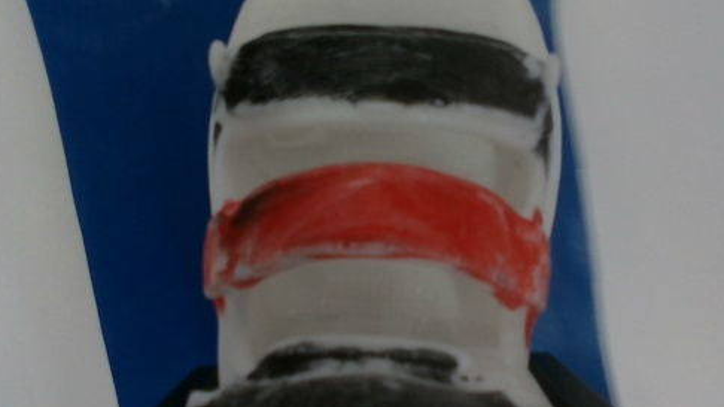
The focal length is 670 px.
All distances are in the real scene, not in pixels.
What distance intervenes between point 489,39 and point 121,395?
153mm

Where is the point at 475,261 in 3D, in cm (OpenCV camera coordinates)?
(1.4, 0.7, 8.1)

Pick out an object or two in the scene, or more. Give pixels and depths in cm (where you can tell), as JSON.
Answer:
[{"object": "mat", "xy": [118, 175]}, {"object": "shoe", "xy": [379, 249], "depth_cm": 7.8}]

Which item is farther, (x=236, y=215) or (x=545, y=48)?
(x=545, y=48)

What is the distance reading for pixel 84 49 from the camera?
0.593 feet

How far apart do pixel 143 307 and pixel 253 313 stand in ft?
0.381

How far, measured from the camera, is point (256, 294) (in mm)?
82

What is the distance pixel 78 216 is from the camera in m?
0.185

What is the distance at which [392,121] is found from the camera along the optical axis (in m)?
0.085

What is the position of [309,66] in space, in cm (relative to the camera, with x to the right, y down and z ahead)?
(-0.7, -1.7, 8.7)

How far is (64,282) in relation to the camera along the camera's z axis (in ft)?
0.615

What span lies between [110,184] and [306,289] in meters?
0.122

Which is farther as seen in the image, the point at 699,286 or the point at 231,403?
the point at 699,286

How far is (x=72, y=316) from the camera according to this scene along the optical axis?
18.8 cm

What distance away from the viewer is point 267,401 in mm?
72

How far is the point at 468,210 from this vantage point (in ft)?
0.272

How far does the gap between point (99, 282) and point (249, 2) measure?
0.118 m

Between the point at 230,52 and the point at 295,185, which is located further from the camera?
the point at 230,52
